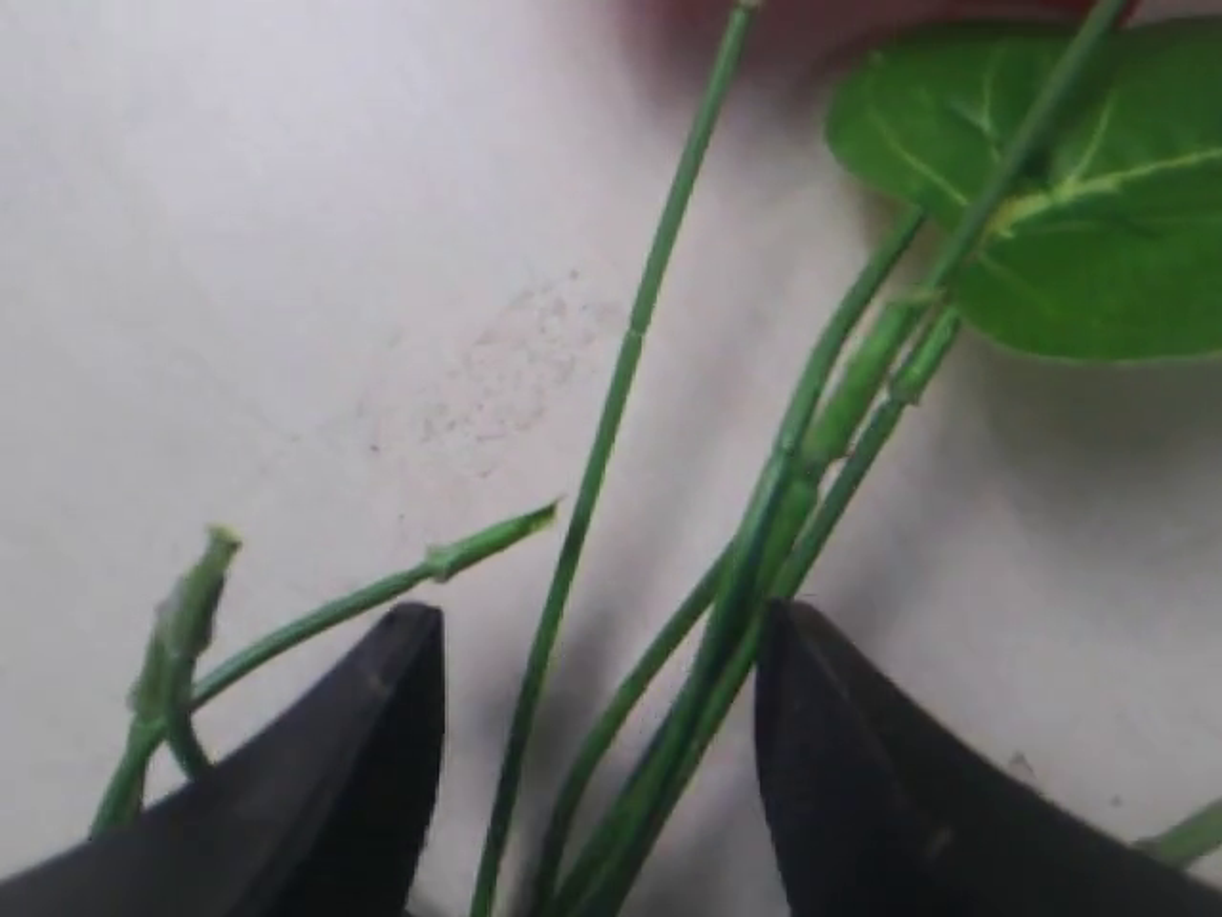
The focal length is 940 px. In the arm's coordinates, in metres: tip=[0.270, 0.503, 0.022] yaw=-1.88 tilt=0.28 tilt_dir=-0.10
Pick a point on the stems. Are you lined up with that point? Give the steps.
Stems: pixel (766, 553)
Where the gripper would land: (611, 605)
Error right in the picture ≈ 0.023 m
Error up in the picture ≈ 0.010 m
Picture right, in the arm's axes = (cos(yaw), sin(yaw)) = (cos(-1.88), sin(-1.88)) = (-0.304, -0.953)
Picture up, in the arm's axes = (-sin(yaw), cos(yaw)) = (0.953, -0.304)
Move = error right × picture right + error up × picture up = 0.023 × (-0.304, -0.953) + 0.010 × (0.953, -0.304) = (0.003, -0.025) m
Goal = tip + move = (0.270, 0.503) + (0.003, -0.025) = (0.273, 0.478) m
Distance to move = √(0.003² + (-0.025)²) = 0.025 m
Lined up (within 0.02 m)? 0.025 ≥ 0.02, so no
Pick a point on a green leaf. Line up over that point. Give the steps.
Green leaf: pixel (1041, 191)
Where the gripper would land: (611, 605)
Error right in the picture ≈ 0.049 m
Error up in the picture ≈ 0.059 m
Picture right, in the arm's axes = (cos(yaw), sin(yaw)) = (cos(-1.88), sin(-1.88)) = (-0.304, -0.953)
Picture up, in the arm's axes = (-sin(yaw), cos(yaw)) = (0.953, -0.304)
Move = error right × picture right + error up × picture up = 0.049 × (-0.304, -0.953) + 0.059 × (0.953, -0.304) = (0.041, -0.065) m
Goal = tip + move = (0.270, 0.503) + (0.041, -0.065) = (0.311, 0.438) m
Distance to move = √(0.041² + (-0.065)²) = 0.077 m
Already lined up (within 0.02 m)? 0.077 ≥ 0.02, so no
